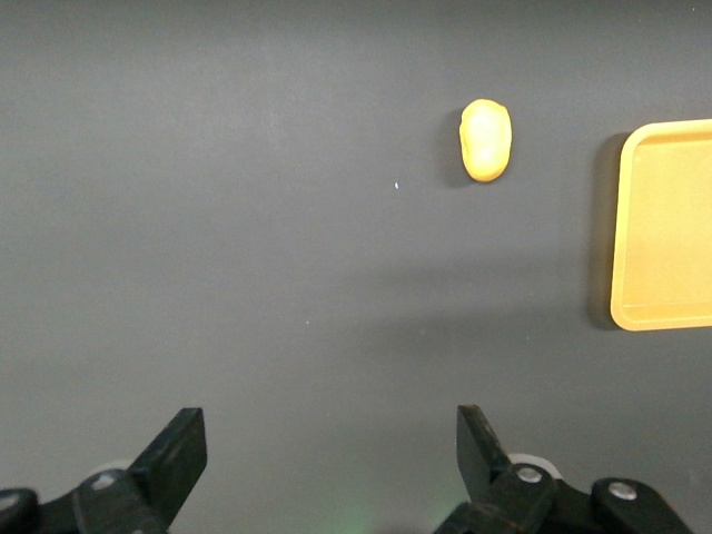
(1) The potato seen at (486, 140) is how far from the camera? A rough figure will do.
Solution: About 0.50 meters
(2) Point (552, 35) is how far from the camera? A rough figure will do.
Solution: About 0.51 meters
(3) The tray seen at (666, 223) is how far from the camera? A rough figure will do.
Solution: About 0.55 meters
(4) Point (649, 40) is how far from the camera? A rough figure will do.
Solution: About 0.51 meters
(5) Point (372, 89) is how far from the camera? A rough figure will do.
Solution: About 0.53 meters
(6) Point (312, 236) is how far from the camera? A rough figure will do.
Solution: About 0.57 meters
